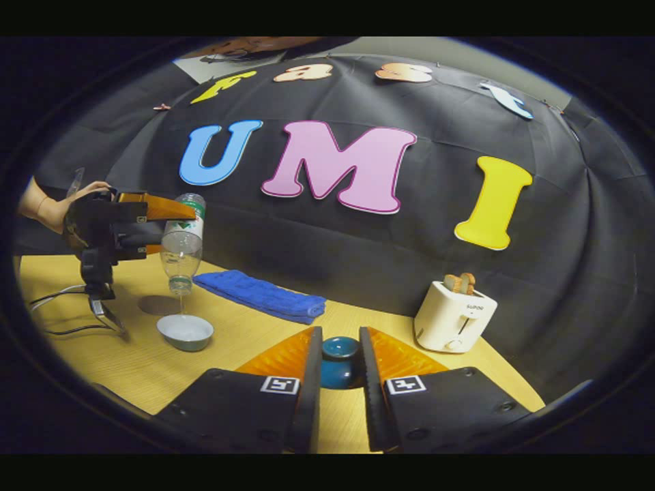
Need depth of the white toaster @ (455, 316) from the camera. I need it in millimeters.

The camera is 308 millimeters from the white toaster @ (455, 316).

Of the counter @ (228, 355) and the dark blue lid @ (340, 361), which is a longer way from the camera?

The counter, by depth.

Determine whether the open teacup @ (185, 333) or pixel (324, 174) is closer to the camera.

The open teacup @ (185, 333) is the nearer one.

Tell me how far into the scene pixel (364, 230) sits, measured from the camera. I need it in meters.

0.517 meters, roughly.

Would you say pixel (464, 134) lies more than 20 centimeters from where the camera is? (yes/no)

yes

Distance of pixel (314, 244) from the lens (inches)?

Roughly 21.8 inches.

